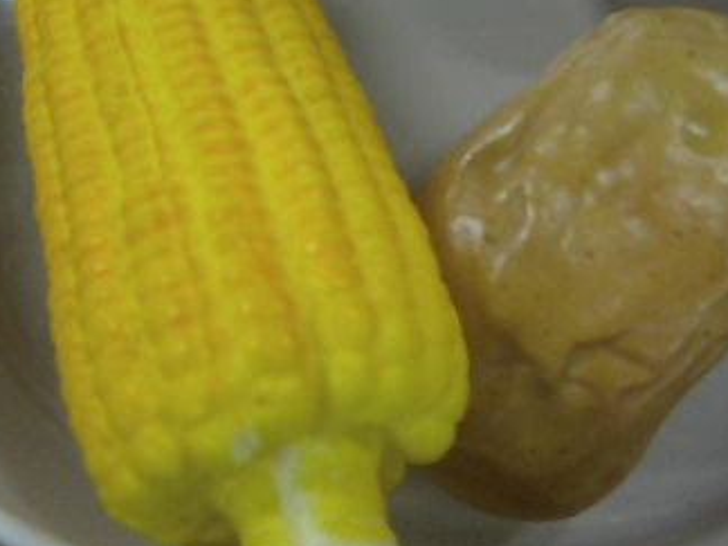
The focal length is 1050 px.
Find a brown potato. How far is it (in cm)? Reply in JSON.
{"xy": [616, 221], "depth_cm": 15.8}
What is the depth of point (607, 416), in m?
0.160
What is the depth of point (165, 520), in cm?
13.1
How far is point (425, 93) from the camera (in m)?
0.231
